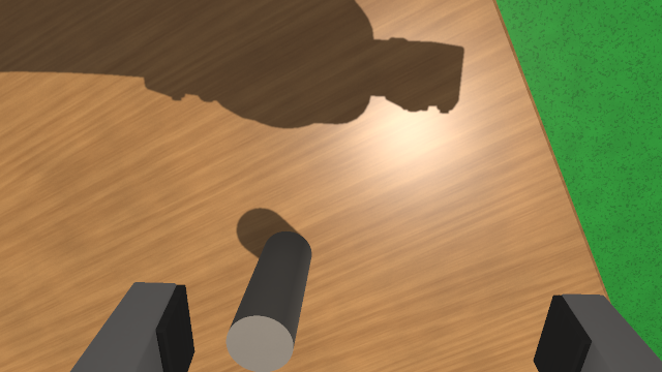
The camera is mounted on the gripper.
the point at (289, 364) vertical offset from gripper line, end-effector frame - Down 0.171 m.
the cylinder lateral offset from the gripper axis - Left 0.036 m.
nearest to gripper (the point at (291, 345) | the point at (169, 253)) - The point at (291, 345).
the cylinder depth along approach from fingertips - 0.079 m.
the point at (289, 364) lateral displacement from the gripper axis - Left 0.038 m.
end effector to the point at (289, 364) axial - 0.144 m.
